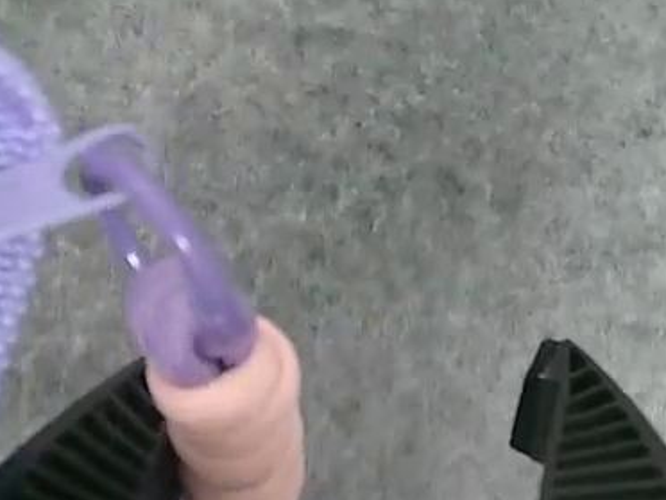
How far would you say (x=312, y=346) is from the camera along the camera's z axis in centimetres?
23.6

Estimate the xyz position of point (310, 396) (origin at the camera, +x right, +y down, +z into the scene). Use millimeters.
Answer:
(-7, 43, 236)

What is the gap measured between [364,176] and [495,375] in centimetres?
7.1

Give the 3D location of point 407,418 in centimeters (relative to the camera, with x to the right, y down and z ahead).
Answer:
(2.2, 4.9, 24.0)

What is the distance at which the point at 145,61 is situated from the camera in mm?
231

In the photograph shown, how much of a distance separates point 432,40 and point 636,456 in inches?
6.62

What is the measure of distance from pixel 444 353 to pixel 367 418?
0.030m

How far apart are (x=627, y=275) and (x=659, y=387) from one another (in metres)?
0.035

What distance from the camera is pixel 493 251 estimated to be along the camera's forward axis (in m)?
0.246

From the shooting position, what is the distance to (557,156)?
9.85 inches

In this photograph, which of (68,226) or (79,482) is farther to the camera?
(68,226)

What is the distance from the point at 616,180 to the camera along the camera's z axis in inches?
9.95

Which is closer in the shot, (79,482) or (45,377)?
(79,482)

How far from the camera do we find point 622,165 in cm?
25.3

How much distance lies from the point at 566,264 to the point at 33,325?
0.158 m

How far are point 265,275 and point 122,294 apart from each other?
0.135ft

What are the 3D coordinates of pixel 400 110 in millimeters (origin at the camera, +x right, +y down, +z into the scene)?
(20, -42, 243)

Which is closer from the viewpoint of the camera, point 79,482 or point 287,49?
point 79,482

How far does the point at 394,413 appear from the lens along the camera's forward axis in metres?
0.239

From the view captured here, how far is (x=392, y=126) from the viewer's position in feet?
0.795

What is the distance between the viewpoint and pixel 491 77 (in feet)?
0.813
